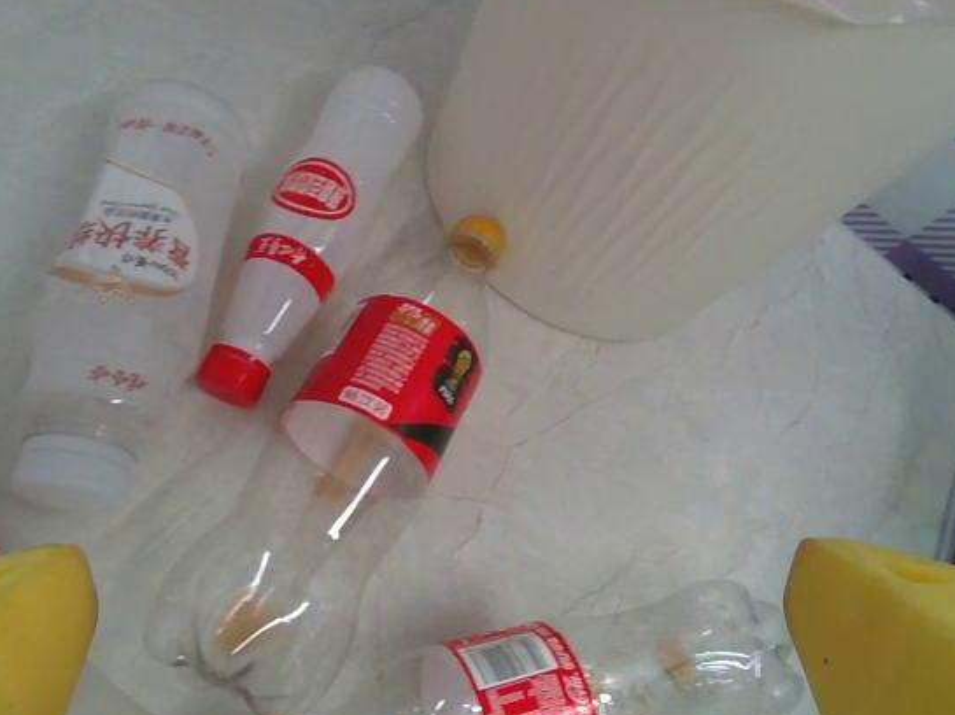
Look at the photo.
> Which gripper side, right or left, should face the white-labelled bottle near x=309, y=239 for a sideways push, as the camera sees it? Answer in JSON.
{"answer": "left"}
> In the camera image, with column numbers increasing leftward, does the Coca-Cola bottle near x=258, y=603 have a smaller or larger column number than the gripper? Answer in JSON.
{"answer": "larger"}
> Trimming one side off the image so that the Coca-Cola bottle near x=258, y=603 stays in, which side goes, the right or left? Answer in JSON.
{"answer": "right"}
